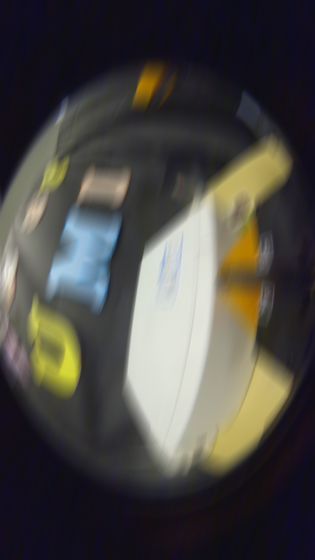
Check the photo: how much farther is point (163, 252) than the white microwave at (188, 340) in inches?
4.4

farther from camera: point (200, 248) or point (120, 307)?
point (120, 307)

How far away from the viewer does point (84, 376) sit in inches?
14.6

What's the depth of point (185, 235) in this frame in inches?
7.5

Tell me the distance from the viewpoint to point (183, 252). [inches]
7.5

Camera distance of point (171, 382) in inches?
5.7

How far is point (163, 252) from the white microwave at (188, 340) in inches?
6.5

